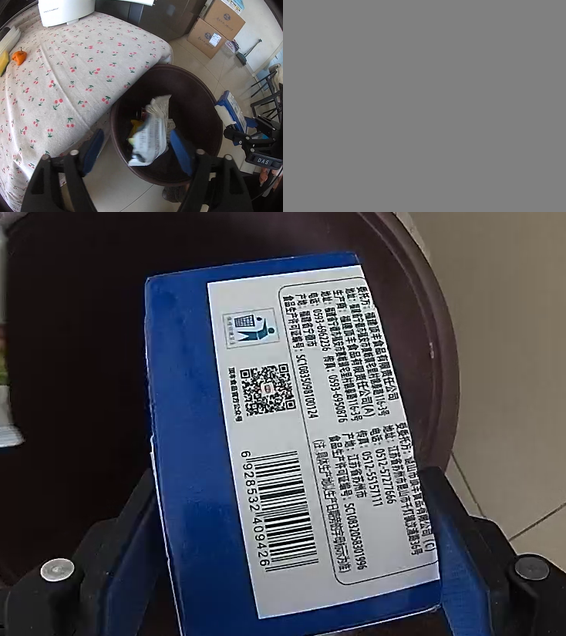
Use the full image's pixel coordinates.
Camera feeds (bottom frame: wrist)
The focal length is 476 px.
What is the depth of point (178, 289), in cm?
11.5
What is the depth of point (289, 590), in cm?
8.6
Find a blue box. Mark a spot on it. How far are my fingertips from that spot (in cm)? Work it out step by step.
Where the fingertips would meet: pixel (300, 485), depth ≈ 12.9 cm
Blue box: pixel (293, 430), depth ≈ 10.0 cm
Forward = object depth - fingertip depth = 10.0 - 12.9 = -2.9 cm
Right of the fingertips ≈ -0.2 cm
Down from the fingertips ≈ -2.1 cm
Total distance = sqrt(forward^2 + right^2 + down^2) = sqrt((-2.9)^2 + (-0.2)^2 + (-2.1)^2) = 3.6 cm
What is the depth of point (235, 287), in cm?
11.5
